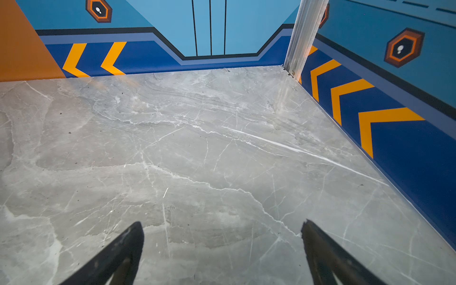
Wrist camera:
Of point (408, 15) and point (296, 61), point (408, 15) is higher.
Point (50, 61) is 1.8 centimeters above the tabletop.
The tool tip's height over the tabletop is 7.9 centimeters.
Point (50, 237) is 0.0 centimeters above the tabletop.
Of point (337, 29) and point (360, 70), point (360, 70) is lower.
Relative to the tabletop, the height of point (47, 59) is 2.2 centimeters.
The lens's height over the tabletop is 18.2 centimeters.
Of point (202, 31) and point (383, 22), point (383, 22) is higher.
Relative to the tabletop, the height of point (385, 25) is 11.9 centimeters.
